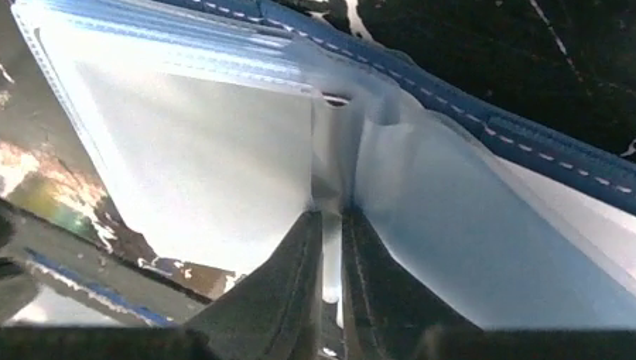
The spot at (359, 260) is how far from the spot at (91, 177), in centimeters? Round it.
14
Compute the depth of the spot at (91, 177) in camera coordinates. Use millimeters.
220
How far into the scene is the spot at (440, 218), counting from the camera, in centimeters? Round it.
11
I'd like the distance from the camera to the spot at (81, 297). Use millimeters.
417
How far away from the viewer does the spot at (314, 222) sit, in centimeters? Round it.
13
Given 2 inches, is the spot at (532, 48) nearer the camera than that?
nope
